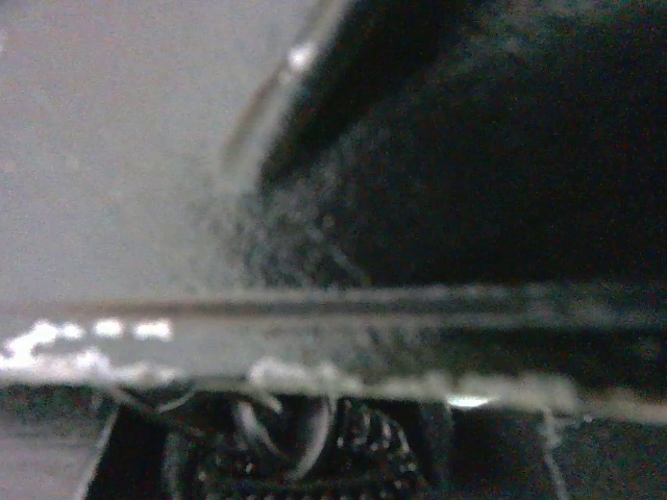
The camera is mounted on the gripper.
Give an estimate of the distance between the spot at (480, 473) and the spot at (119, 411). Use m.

0.029 m

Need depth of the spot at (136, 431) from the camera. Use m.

0.031 m

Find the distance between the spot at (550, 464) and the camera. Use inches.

1.2 in

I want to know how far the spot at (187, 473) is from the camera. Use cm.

3.8 cm

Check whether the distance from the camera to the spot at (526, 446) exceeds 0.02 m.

Yes

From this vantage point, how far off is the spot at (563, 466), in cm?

3.1 cm

